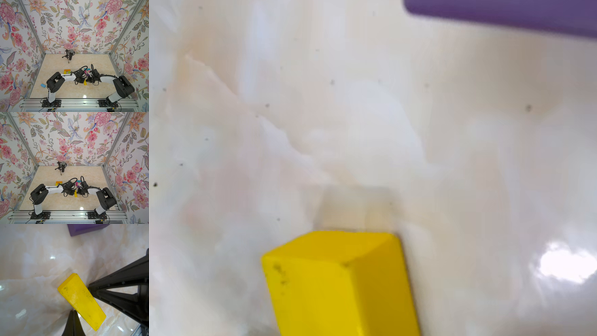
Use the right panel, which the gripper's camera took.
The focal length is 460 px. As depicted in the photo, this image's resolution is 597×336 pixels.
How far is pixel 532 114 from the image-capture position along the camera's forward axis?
6.6 cm

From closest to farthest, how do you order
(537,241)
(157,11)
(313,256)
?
(537,241) < (313,256) < (157,11)

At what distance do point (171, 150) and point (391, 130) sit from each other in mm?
102

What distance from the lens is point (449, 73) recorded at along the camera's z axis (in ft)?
0.248

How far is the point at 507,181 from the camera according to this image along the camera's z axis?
72mm

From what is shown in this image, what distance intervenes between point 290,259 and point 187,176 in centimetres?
8.0

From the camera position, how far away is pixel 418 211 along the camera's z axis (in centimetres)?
8.9

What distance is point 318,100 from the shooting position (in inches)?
4.05

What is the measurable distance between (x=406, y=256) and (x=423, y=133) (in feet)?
0.085

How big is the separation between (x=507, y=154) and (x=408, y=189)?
24 mm

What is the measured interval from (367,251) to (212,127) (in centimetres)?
7.3

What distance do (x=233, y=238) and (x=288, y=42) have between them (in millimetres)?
67

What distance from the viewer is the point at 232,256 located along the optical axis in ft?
0.501

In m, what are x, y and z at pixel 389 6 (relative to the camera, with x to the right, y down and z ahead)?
(0.004, -0.026, 0.082)

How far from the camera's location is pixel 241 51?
0.119 metres

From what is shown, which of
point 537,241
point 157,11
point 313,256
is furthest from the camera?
point 157,11

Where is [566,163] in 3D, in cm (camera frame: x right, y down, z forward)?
(2.9, -0.1, 6.4)

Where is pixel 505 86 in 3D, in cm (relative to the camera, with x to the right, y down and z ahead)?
(2.1, -1.2, 6.8)

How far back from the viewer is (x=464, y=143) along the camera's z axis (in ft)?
0.252

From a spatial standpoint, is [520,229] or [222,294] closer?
[520,229]

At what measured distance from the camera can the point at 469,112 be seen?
0.074 metres

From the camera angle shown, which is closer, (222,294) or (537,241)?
(537,241)

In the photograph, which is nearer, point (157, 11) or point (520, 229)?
point (520, 229)
